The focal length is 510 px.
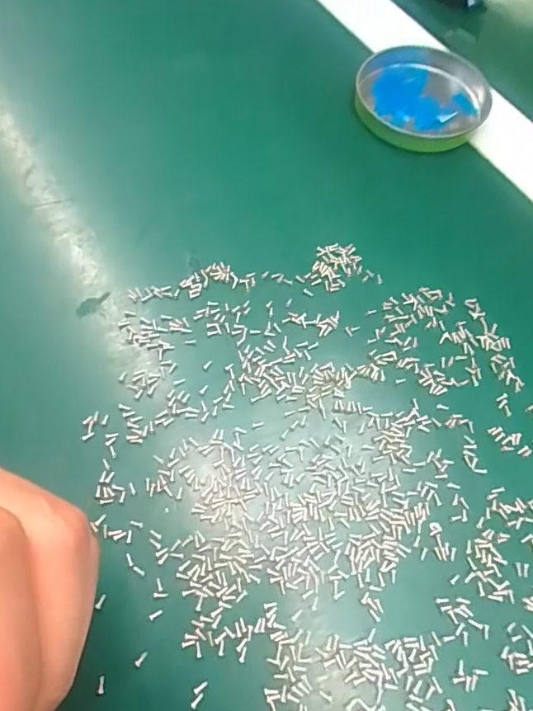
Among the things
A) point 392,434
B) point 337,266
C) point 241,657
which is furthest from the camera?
point 337,266

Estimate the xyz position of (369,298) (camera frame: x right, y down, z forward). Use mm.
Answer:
(42, -23, 211)

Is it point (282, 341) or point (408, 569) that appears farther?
point (282, 341)

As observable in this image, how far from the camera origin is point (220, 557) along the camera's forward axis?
165 mm

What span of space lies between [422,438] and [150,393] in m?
0.101

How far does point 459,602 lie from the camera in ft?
0.534

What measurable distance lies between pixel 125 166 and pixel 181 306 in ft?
1.488

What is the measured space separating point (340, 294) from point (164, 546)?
0.385ft

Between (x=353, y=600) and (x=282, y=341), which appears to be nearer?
(x=353, y=600)

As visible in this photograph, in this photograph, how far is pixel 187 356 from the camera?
195 mm

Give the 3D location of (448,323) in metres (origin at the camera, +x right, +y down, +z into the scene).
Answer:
(0.074, -0.013, 0.207)

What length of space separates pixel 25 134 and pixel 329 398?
1.620ft

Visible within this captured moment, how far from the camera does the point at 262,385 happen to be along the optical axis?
0.629ft

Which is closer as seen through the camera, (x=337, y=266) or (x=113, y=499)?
(x=113, y=499)

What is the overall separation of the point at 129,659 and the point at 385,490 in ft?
0.315

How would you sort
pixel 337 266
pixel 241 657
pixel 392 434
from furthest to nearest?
pixel 337 266 > pixel 392 434 > pixel 241 657

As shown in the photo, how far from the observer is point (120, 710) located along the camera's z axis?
0.145 metres

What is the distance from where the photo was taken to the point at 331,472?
0.179 metres

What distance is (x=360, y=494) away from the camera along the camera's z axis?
0.176 m

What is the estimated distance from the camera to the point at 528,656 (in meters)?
0.157

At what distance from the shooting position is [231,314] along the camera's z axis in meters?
0.203

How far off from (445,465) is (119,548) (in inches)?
4.54

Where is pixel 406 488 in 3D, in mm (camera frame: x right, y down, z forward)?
(49, 46, 177)
